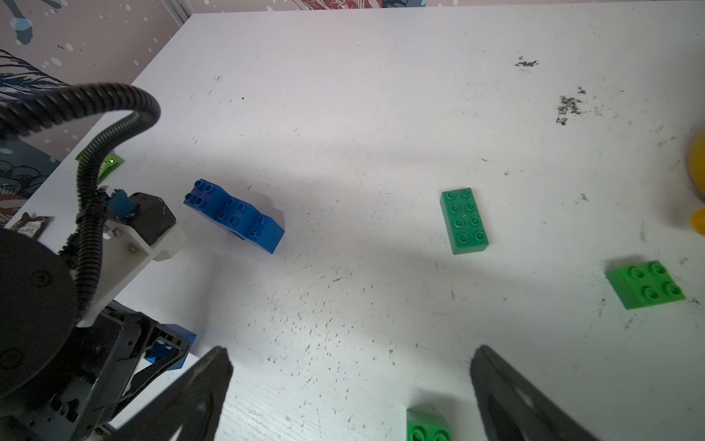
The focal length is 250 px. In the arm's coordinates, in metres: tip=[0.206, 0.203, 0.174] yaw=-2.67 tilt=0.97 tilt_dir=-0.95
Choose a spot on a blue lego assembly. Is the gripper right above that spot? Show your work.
Blue lego assembly: pixel (236, 216)
Spot straight below the gripper: (389, 359)
Error right in the image ≈ -0.149 m
Error up in the image ≈ 0.126 m
Image right, in the arm's axes = (cos(yaw), sin(yaw)) = (cos(-2.67), sin(-2.67)) = (-0.891, -0.454)
Image up, in the arm's axes = (-sin(yaw), cos(yaw)) = (0.454, -0.891)
Move = error right · image right + error up · image up = -0.149 · (-0.891, -0.454) + 0.126 · (0.454, -0.891) = (0.190, -0.045) m
New position = tip + move = (0.206, 0.203) + (0.190, -0.045) = (0.396, 0.158) m
Length of the move = √(0.190² + (-0.045)²) = 0.195 m
Lined up (within 0.02 m)? 0.195 ≥ 0.02, so no
